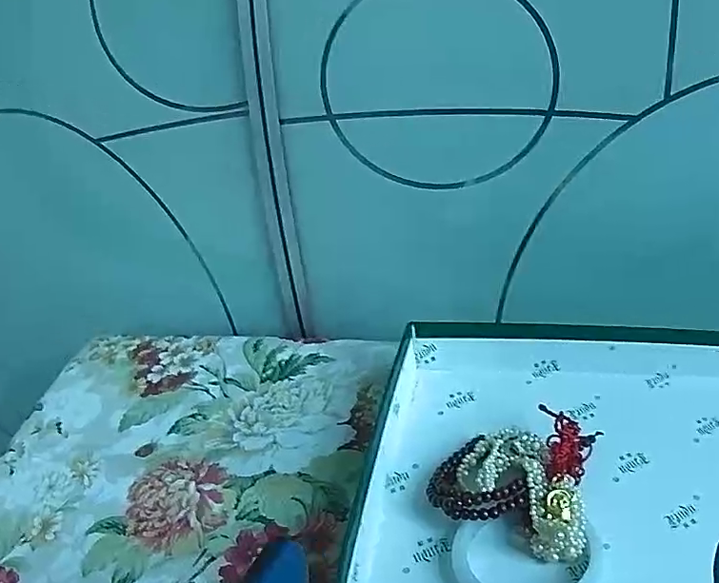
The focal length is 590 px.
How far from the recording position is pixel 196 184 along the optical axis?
44.0 centimetres

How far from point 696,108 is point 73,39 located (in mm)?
457

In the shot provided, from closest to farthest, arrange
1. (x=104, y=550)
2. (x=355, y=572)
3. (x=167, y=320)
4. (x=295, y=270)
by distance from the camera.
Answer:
1. (x=355, y=572)
2. (x=104, y=550)
3. (x=295, y=270)
4. (x=167, y=320)

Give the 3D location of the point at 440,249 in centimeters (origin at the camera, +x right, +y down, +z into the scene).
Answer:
(5.7, -3.0, 41.4)

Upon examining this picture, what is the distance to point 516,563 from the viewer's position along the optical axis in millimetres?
239

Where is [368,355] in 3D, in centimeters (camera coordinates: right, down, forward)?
(0.6, 4.4, 40.3)

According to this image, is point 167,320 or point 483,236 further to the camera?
point 167,320

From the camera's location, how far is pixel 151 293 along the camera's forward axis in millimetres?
506

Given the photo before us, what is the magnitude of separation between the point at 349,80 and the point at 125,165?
0.202m

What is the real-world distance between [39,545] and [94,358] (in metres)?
0.182

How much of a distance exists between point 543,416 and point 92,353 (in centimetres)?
36.1

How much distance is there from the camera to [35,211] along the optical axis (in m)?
0.495

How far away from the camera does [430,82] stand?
14.00 inches

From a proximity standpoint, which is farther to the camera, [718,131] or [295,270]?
[295,270]

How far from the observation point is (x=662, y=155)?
1.090 feet

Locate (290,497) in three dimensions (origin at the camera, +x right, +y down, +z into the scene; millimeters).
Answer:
(-40, 108, 299)

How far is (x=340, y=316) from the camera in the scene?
46.5 cm

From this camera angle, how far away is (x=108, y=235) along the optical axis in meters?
0.487

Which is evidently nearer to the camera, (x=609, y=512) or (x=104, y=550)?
(x=609, y=512)

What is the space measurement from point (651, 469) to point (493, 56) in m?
0.262

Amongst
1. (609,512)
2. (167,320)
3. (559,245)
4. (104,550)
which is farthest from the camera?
(167,320)

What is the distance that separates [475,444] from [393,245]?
0.174 meters

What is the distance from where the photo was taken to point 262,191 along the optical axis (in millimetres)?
425
